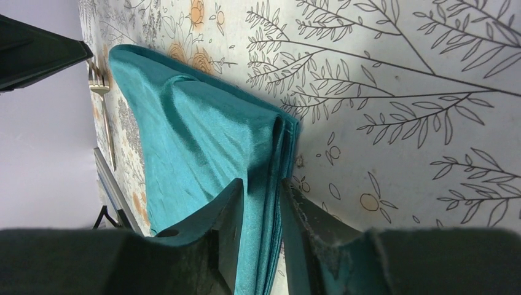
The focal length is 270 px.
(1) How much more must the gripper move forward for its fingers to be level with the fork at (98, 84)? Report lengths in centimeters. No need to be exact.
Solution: 26 cm
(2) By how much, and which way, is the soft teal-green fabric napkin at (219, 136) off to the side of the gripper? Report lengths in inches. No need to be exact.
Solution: left 1 in
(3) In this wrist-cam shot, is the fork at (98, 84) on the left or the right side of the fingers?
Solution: left
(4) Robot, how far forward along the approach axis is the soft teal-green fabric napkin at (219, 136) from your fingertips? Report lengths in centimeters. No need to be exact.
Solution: 3 cm
